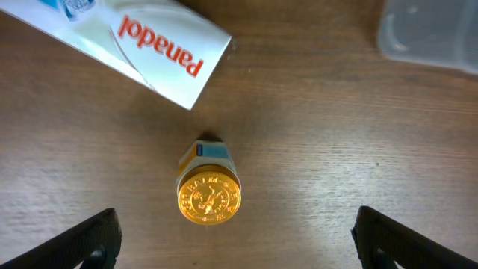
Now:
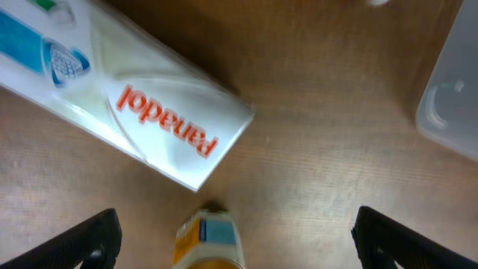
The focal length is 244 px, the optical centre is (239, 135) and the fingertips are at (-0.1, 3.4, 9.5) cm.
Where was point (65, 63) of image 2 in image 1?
[74, 0]
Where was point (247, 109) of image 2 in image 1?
[224, 32]
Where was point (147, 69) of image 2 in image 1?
[140, 1]
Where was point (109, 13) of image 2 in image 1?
out of view
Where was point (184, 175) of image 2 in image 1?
[178, 95]
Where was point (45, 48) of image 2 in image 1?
out of view
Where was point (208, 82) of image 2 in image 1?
[189, 11]
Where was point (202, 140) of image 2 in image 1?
[189, 62]
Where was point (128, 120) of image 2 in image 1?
[128, 46]
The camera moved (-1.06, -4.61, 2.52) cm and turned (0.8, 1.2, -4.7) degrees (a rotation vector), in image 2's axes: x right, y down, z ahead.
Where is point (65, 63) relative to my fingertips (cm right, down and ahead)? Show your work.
Same point in image 1: (74, 0)
Lens distortion: small
With the camera's turn undone = (74, 0) rotated by (-0.8, -1.2, 4.7) degrees = (79, -11)
Parallax in y = -11 - 63 = -74 px
Pixels from centre = -11 - 135 = -146 px
Depth = (focal length * move down - pixels from centre * move ahead) / parallax = (244 * (-4.61) - (-146) * 2.52) / (-74) = (-1124.84 - (-367.92)) / (-74) = -756.92 / (-74) = 10.2 cm
Right of the camera = (x - centre x) * depth / focal length = (65 - 239) * 10.2 / 244 = -7.3 cm
Down from the camera = (y - centre y) * depth / focal length = (63 - 135) * 10.2 / 244 = -3.0 cm
Offset = (right, down, depth) - fingertips = (-7.3, -3.0, 10.2) - (-0.1, 3.4, 9.5) = (-7.2, -6.4, 0.7) cm
Between the fingers? no
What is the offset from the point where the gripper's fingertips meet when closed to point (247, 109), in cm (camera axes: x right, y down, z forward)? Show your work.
Same point in image 1: (224, 32)
Lens distortion: small
With the camera's turn undone = (224, 32) rotated by (-0.8, -1.2, 4.7) degrees = (227, 35)
Parallax in y = 35 - 109 = -74 px
Pixels from centre = 35 - 135 = -100 px
Depth = (focal length * move down - pixels from centre * move ahead) / parallax = (244 * (-4.61) - (-100) * 2.52) / (-74) = (-1124.84 - (-252)) / (-74) = -872.84 / (-74) = 11.8 cm
Right of the camera = (x - centre x) * depth / focal length = (247 - 239) * 11.8 / 244 = 0.4 cm
Down from the camera = (y - centre y) * depth / focal length = (109 - 135) * 11.8 / 244 = -1.3 cm
Offset = (right, down, depth) - fingertips = (0.4, -1.3, 11.8) - (-0.1, 3.4, 9.5) = (0.5, -4.7, 2.3) cm
Between the fingers? no
